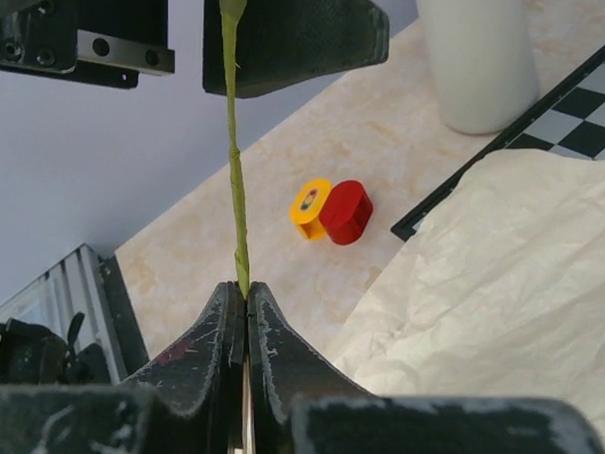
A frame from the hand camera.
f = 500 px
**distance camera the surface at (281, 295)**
Approximately 51.3 centimetres

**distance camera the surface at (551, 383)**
Approximately 32.5 centimetres

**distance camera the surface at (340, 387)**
Approximately 7.5 centimetres

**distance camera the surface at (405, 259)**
Approximately 44.3 centimetres

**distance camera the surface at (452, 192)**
Approximately 46.5 centimetres

